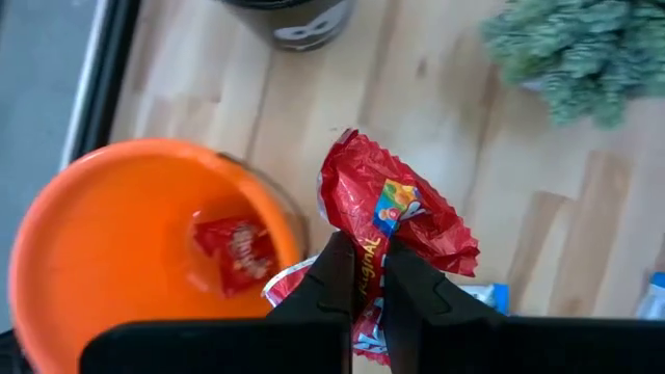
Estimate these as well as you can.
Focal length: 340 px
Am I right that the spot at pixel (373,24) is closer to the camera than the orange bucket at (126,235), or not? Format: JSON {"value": false}
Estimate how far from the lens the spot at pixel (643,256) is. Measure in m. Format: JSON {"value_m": 0.314}
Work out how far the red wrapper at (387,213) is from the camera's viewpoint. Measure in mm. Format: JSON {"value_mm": 94}
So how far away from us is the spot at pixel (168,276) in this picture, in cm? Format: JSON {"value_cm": 29.8}
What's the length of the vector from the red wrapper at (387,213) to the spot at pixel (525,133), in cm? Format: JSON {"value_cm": 28.2}
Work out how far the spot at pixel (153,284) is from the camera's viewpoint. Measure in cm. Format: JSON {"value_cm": 27.9}
